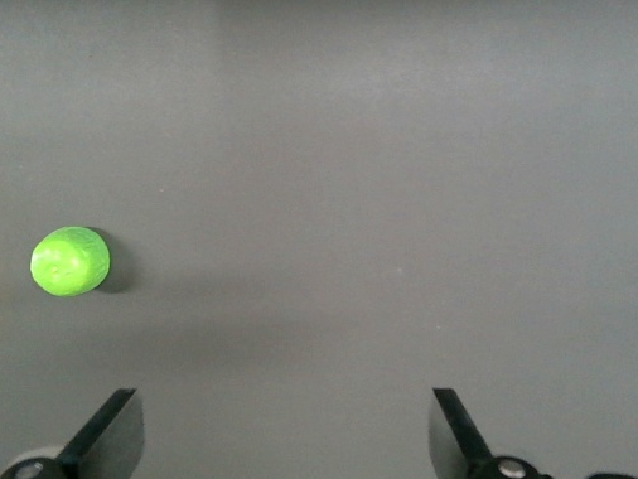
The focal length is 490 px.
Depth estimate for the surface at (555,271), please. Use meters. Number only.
0.584
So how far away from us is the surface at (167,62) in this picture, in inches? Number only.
20.9
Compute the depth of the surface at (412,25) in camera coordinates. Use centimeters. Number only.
52.7
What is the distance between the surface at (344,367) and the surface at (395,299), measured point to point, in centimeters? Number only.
10.6
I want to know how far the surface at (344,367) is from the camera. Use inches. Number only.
23.9
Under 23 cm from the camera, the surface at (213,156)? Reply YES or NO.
NO.
